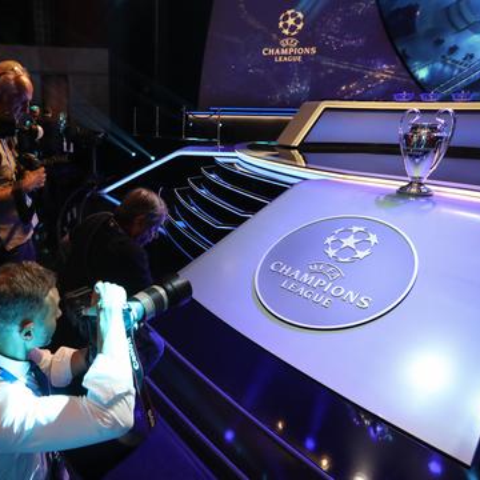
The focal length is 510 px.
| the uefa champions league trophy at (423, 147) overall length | 0.67 metres. |
